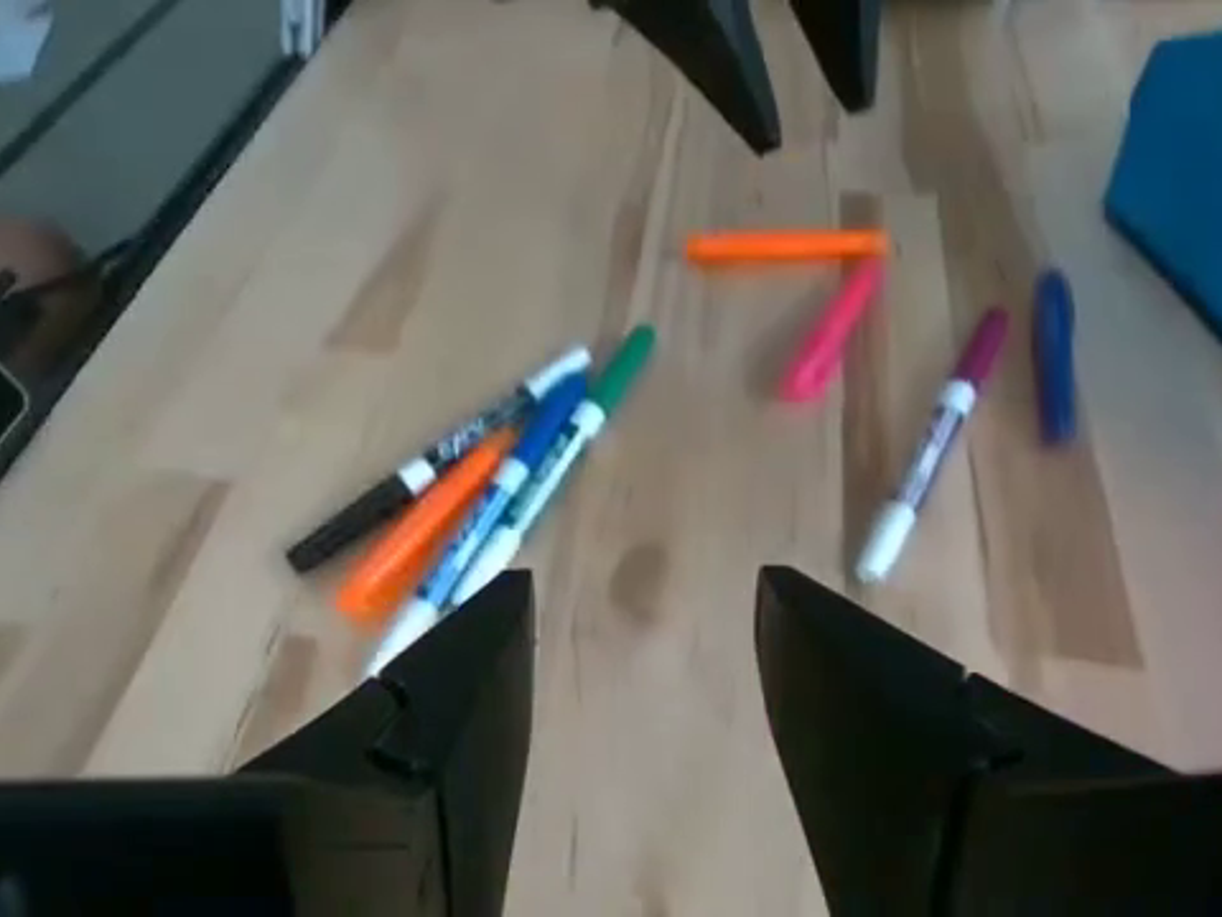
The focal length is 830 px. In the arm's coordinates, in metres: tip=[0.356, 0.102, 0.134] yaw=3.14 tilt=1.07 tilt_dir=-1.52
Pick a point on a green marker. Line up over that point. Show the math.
Green marker: at (619, 373)
Going straight down, the gripper lands at: (672, 878)
Error right in the image ≈ -0.007 m
Error up in the image ≈ 0.174 m
Image right, in the arm's axes = (cos(yaw), sin(yaw)) = (cos(3.14), sin(3.14)) = (-1.000, 0.002)
Image up, in the arm's axes = (-sin(yaw), cos(yaw)) = (-0.002, -1.000)
Move = error right × image right + error up × image up = -0.007 × (-1.000, 0.002) + 0.174 × (-0.002, -1.000) = (0.007, -0.174) m
Goal = tip + move = (0.356, 0.102) + (0.007, -0.174) = (0.363, -0.072) m
Length of the move = √(0.007² + (-0.174)²) = 0.174 m
Already lined up (within 0.02 m)? 0.174 ≥ 0.02, so no
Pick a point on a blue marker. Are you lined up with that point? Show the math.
Blue marker: at (505, 482)
Going straight down, the gripper lands at: (672, 878)
Error right in the image ≈ -0.048 m
Error up in the image ≈ 0.123 m
Image right, in the arm's axes = (cos(yaw), sin(yaw)) = (cos(3.14), sin(3.14)) = (-1.000, 0.002)
Image up, in the arm's axes = (-sin(yaw), cos(yaw)) = (-0.002, -1.000)
Move = error right × image right + error up × image up = -0.048 × (-1.000, 0.002) + 0.123 × (-0.002, -1.000) = (0.048, -0.123) m
Goal = tip + move = (0.356, 0.102) + (0.048, -0.123) = (0.404, -0.021) m
Length of the move = √(0.048² + (-0.123)²) = 0.132 m
Lined up (within 0.02 m)? 0.132 ≥ 0.02, so no
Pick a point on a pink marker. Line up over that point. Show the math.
Pink marker: at (818, 357)
Going straight down, the gripper lands at: (672, 878)
Error right in the image ≈ 0.070 m
Error up in the image ≈ 0.178 m
Image right, in the arm's axes = (cos(yaw), sin(yaw)) = (cos(3.14), sin(3.14)) = (-1.000, 0.002)
Image up, in the arm's axes = (-sin(yaw), cos(yaw)) = (-0.002, -1.000)
Move = error right × image right + error up × image up = 0.070 × (-1.000, 0.002) + 0.178 × (-0.002, -1.000) = (-0.070, -0.178) m
Goal = tip + move = (0.356, 0.102) + (-0.070, -0.178) = (0.286, -0.076) m
Length of the move = √((-0.070)² + (-0.178)²) = 0.191 m
Already lined up (within 0.02 m)? 0.191 ≥ 0.02, so no
